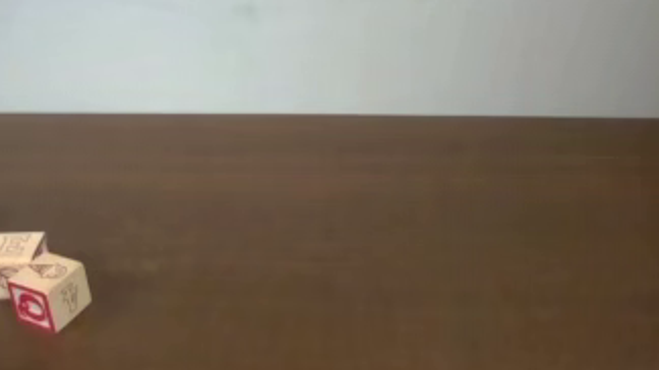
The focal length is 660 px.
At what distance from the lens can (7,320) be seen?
14.68 inches

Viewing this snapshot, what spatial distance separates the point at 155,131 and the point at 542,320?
0.384 metres

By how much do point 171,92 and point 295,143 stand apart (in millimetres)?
145

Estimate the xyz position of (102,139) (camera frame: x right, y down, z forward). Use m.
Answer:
(-0.209, -0.042, 0.594)

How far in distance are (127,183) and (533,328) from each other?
322 millimetres

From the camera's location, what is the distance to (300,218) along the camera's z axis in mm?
477

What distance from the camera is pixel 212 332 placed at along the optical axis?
1.209ft

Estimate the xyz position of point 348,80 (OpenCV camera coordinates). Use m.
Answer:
(0.017, -0.100, 0.634)

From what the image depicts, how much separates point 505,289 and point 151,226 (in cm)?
24.3

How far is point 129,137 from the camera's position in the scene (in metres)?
0.599

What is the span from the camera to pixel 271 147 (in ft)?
1.904

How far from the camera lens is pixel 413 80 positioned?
0.634 m

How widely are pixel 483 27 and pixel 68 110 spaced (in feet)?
1.344

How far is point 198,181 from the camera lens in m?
0.525

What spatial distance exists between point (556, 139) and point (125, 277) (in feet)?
1.293

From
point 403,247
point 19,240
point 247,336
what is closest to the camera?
point 247,336

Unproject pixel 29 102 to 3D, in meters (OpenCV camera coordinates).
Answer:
(-0.302, -0.083, 0.645)

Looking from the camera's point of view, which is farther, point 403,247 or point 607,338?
point 403,247

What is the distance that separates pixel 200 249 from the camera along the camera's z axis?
441 millimetres

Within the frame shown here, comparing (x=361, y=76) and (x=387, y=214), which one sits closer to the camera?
(x=387, y=214)

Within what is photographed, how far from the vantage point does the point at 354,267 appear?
425 millimetres

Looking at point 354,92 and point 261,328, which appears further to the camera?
point 354,92

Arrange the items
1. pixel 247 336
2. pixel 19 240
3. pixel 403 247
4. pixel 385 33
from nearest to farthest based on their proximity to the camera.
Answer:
pixel 247 336 → pixel 19 240 → pixel 403 247 → pixel 385 33
